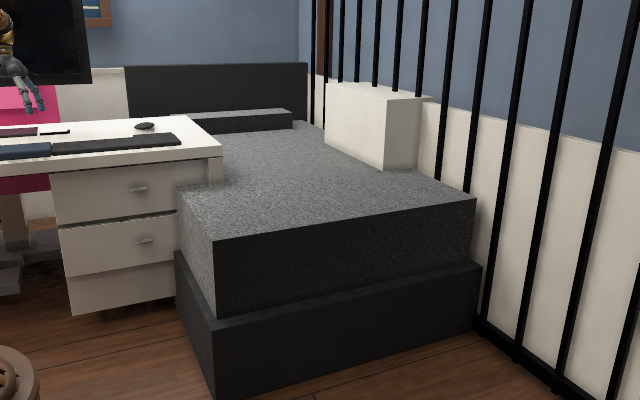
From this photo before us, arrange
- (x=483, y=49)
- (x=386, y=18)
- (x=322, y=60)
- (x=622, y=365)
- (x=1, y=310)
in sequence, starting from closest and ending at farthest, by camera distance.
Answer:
1. (x=622, y=365)
2. (x=483, y=49)
3. (x=1, y=310)
4. (x=386, y=18)
5. (x=322, y=60)

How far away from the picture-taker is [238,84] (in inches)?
124.78

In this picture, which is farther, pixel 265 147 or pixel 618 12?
pixel 265 147

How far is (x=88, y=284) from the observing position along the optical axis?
6.706ft

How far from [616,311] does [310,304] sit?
95.4 cm

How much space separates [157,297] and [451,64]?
156.4 cm

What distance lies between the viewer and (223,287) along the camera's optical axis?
64.06 inches

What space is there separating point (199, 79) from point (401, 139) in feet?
4.59

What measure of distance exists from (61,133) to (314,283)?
50.44 inches

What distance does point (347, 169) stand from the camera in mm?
2326

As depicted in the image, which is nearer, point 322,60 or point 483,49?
point 483,49

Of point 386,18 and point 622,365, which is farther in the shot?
point 386,18

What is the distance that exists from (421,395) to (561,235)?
28.42 inches

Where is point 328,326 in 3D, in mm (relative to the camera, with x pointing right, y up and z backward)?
(30, -444, -1799)

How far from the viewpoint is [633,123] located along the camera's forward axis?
60.89 inches

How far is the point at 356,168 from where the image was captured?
2.34m

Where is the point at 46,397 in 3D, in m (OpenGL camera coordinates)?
(-0.925, -0.668, -1.735)

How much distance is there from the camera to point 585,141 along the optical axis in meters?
1.59

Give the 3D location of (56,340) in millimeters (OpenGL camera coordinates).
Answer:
(-1046, -558, -2037)

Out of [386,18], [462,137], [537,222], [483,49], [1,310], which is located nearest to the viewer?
[537,222]

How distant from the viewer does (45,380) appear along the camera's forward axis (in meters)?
1.81

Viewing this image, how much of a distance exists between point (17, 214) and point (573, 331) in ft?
7.98

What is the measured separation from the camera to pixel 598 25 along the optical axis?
63.27 inches
